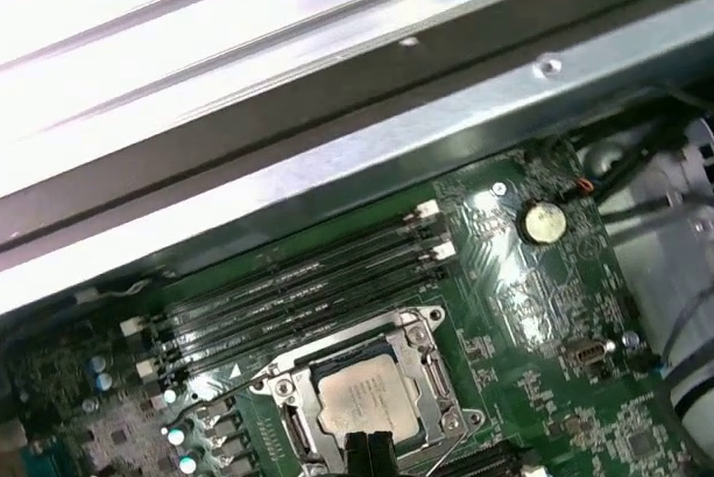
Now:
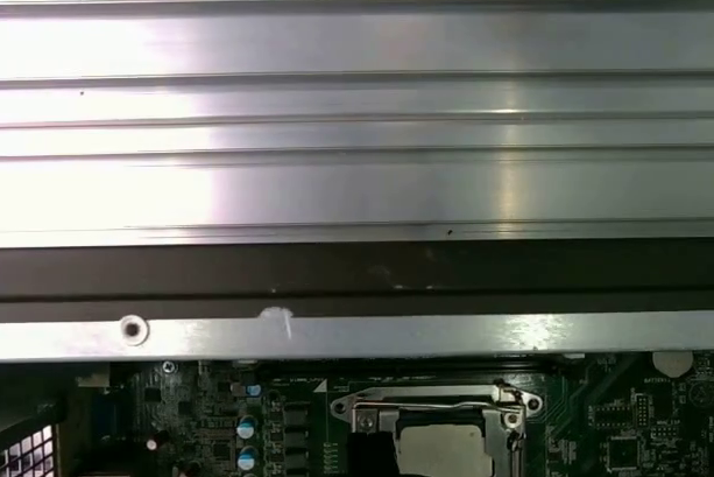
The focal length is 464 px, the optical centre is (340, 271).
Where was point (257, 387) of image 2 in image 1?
[170, 393]
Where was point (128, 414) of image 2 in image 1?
[69, 462]
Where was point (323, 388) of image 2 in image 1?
[237, 372]
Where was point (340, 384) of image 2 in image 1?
[251, 362]
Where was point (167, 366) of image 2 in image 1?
[86, 406]
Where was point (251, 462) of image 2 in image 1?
[192, 463]
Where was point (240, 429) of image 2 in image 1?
[171, 437]
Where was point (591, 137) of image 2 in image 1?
hidden
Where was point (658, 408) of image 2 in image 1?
[554, 275]
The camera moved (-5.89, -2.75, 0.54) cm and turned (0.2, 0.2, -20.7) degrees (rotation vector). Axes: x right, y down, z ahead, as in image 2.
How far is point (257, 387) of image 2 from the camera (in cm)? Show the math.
Same point in image 1: (170, 393)
Lens distortion: small
Without the rotation = (170, 393) rotated by (-0.2, -0.2, 20.7) degrees = (136, 326)
Parallax in x = 136 - 257 = -121 px
Pixels from centre = 136 - 340 = -204 px
Depth = (focal length * move right - pixels from centre * move ahead) / parallax = (464 * (-5.89) - (-204) * 0.54) / (-121) = (-2732.96 - (-110.16)) / (-121) = -2622.8 / (-121) = 21.7 cm
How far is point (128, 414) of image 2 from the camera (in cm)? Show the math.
Same point in image 1: (69, 462)
Lens distortion: small
Without the rotation = (69, 462) rotated by (-0.2, -0.2, 20.7) degrees = (16, 355)
Parallax in x = 16 - 128 = -112 px
Pixels from centre = 16 - 340 = -324 px
Depth = (focal length * move right - pixels from centre * move ahead) / parallax = (464 * (-5.89) - (-324) * 0.54) / (-112) = (-2732.96 - (-174.96)) / (-112) = -2558 / (-112) = 22.8 cm
